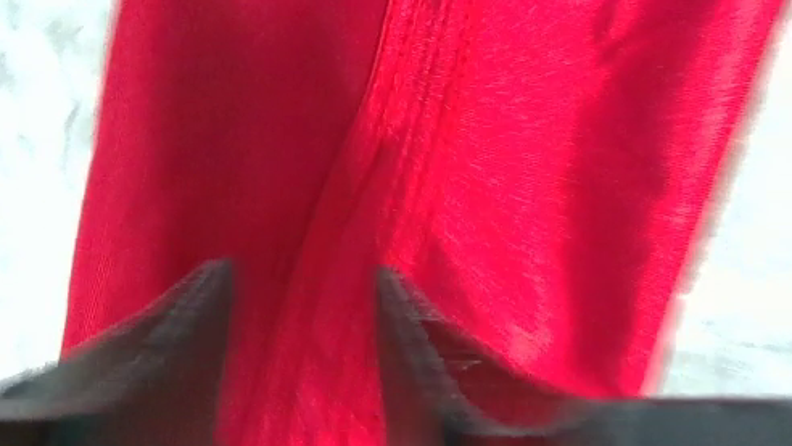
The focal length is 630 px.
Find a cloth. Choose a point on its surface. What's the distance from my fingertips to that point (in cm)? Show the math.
Where the fingertips would meet: at (301, 278), depth ~ 14.9 cm
Cloth: at (445, 47), depth ~ 14.3 cm
Ahead = object depth - fingertip depth = 14.3 - 14.9 = -0.6 cm
Right of the fingertips ~ 3.3 cm
Down from the fingertips ~ -5.3 cm
Distance = sqrt(ahead**2 + right**2 + down**2) = sqrt((-0.6)**2 + 3.3**2 + (-5.3)**2) = 6.3 cm
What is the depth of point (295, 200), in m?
0.151
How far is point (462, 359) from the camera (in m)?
0.089
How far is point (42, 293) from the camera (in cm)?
16.2
